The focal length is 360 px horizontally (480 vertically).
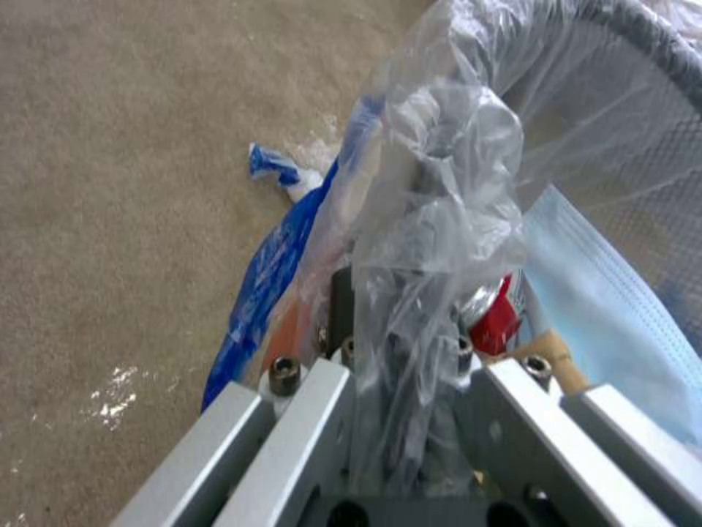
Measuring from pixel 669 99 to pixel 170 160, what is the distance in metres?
0.52

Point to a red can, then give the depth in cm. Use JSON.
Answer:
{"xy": [497, 319], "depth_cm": 13.2}

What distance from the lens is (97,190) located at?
42.1 centimetres

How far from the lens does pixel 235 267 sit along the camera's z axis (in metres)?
0.46

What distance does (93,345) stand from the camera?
0.34 metres

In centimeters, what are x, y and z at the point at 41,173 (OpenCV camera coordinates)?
(-34.6, -7.4, 40.1)

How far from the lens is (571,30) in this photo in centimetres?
12.8

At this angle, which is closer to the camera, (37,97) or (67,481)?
(67,481)

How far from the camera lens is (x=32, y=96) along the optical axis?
1.452ft

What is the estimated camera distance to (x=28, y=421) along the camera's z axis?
29.2cm

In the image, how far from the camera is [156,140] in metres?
0.50

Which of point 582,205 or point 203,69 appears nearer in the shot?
point 582,205

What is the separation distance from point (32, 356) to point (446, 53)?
1.278 feet

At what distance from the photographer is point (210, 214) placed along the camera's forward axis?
48.1 cm

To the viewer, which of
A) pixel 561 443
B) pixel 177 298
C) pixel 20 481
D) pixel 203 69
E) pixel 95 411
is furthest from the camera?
pixel 203 69

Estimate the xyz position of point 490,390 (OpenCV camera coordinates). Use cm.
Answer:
(3.3, 2.2, 8.2)

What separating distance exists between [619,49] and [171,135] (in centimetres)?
53.0

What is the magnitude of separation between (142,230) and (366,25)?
91.9 cm
